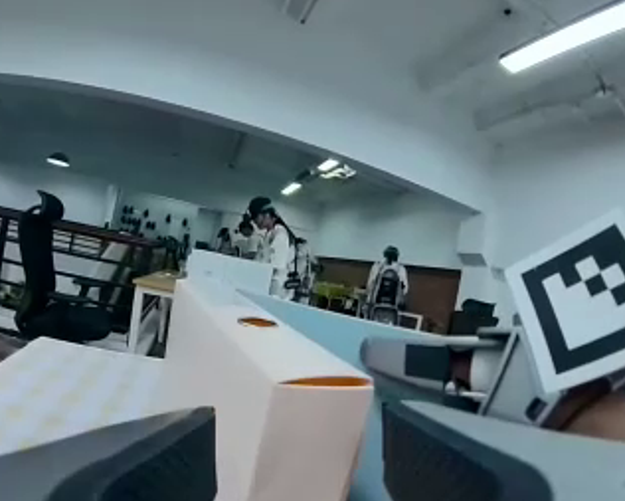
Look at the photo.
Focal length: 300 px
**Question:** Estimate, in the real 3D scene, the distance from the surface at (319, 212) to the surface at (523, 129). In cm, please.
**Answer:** 400.1

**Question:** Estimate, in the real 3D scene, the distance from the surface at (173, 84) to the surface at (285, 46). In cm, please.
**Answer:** 107.4

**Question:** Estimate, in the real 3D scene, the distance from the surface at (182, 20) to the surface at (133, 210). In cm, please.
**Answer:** 394.1

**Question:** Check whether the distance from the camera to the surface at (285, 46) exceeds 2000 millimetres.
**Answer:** Yep

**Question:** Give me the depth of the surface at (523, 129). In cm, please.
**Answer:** 296.7

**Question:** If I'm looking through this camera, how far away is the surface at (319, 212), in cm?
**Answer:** 618.9

